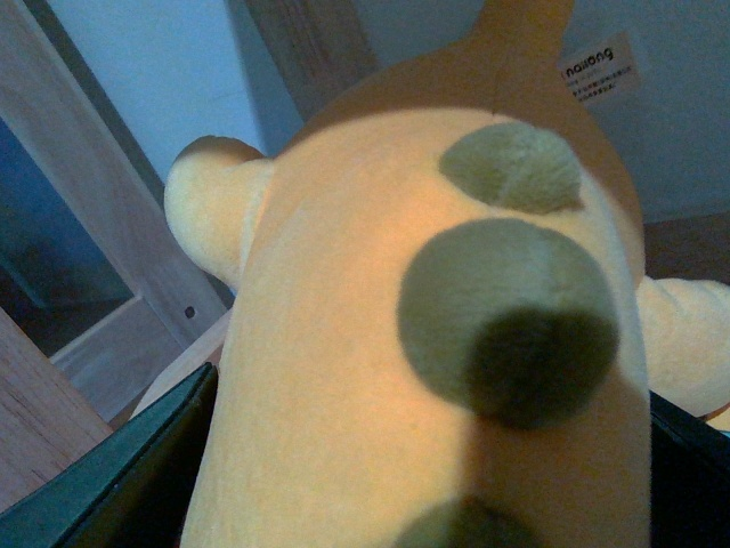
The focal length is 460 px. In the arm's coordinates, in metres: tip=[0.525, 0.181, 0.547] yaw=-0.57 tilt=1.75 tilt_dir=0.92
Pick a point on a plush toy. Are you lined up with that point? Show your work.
Plush toy: at (435, 365)
Going straight down, the gripper lands at: (400, 380)
Error right in the picture ~ 0.011 m
Error up in the picture ~ -0.037 m (measured in the arm's xy plane; from this camera angle, the point appears above the landing spot)
Picture right, in the arm's axes = (cos(yaw), sin(yaw)) = (cos(-0.57), sin(-0.57)) = (0.842, -0.540)
Picture up, in the arm's axes = (-sin(yaw), cos(yaw)) = (0.540, 0.842)
Move = error right * picture right + error up * picture up = 0.011 * (0.842, -0.540) + (-0.037) * (0.540, 0.842) = (-0.011, -0.037) m
New position = tip + move = (0.525, 0.181) + (-0.011, -0.037) = (0.514, 0.144) m
Distance to move = sqrt((-0.011)**2 + (-0.037)**2) = 0.039 m
Lined up (within 0.02 m)? 0.039 >= 0.02, so no
